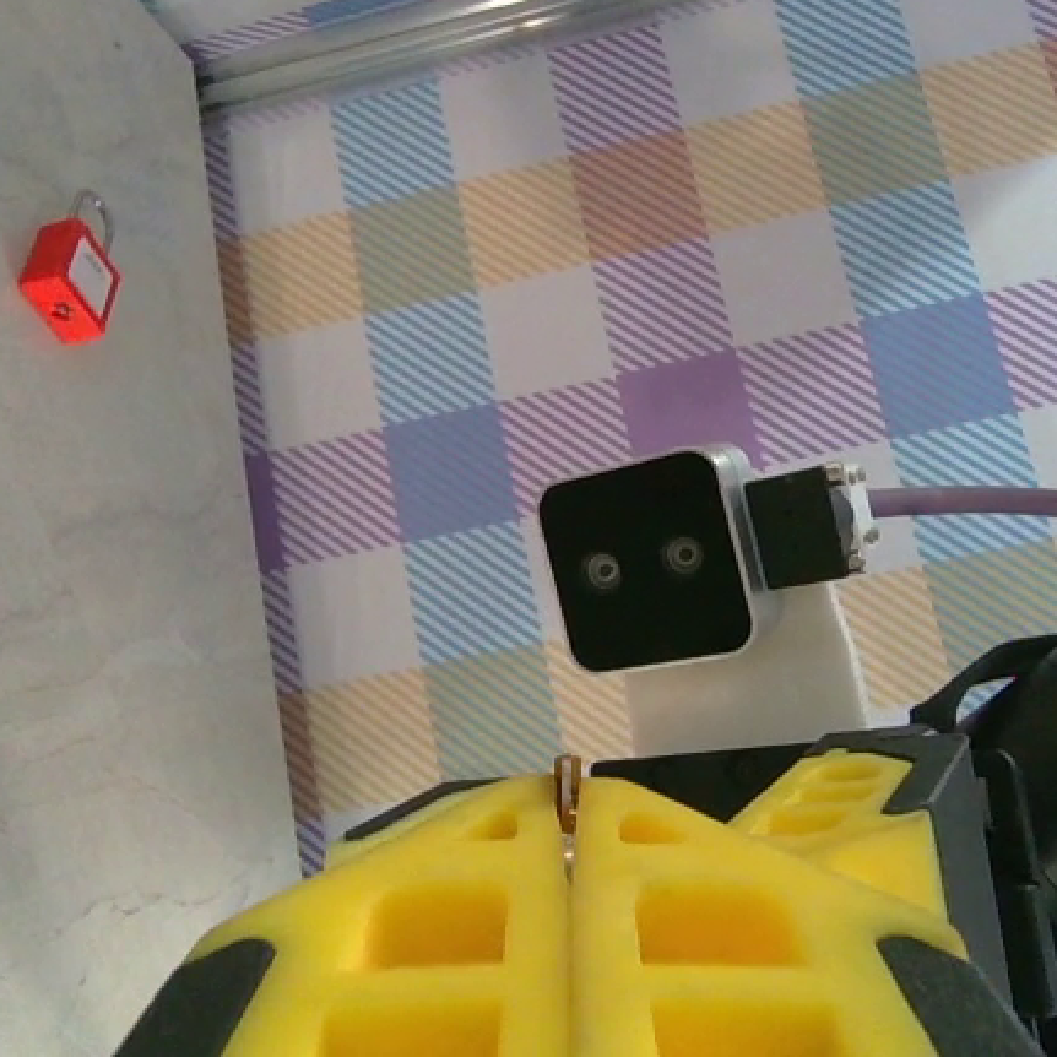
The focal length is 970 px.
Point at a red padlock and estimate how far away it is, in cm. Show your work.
Position in the image: (67, 278)
Edge pixels: (32, 253), (119, 279)
Size in pixels = √((119 − 32)² + (279 − 253)²) = 91 px
True size ≈ 4.2 cm
Distance = focal length × true size ÷ size in pixels = 970 × 4.2 ÷ 91 = 44.8 cm
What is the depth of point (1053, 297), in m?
0.667
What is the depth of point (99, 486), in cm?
45.9
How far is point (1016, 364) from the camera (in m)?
0.663
